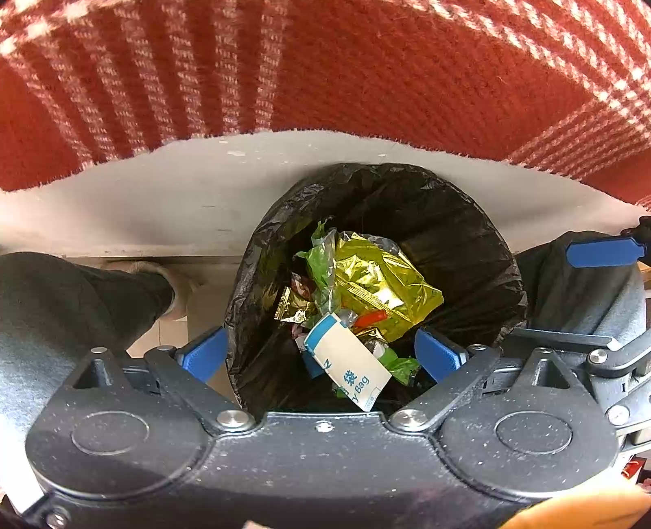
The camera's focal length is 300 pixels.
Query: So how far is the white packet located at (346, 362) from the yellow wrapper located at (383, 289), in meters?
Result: Approximately 0.094m
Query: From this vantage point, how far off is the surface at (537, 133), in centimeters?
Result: Approximately 10.7cm
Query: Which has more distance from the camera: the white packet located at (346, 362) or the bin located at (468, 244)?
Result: The white packet
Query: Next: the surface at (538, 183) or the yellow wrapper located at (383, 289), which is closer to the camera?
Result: The surface at (538, 183)
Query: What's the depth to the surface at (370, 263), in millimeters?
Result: Approximately 340mm
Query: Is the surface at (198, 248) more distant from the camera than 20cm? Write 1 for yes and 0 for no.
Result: 1
